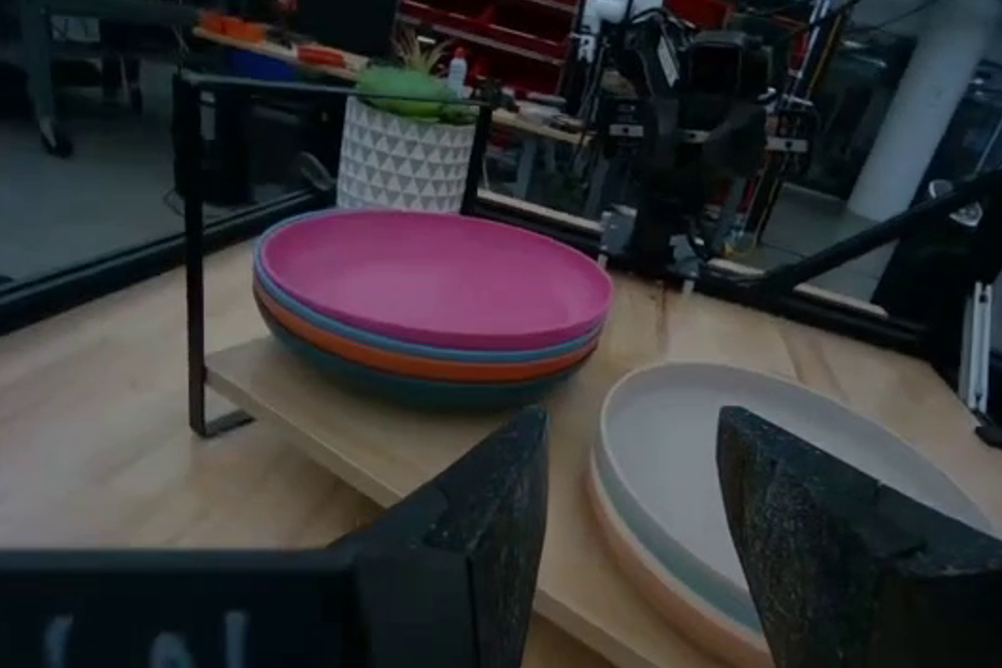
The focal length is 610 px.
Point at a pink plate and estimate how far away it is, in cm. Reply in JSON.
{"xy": [438, 280], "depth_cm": 38.1}
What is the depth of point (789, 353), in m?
0.646
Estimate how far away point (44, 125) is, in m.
2.849
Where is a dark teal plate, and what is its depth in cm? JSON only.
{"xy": [438, 395], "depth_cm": 28.6}
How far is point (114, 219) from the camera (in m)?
2.433
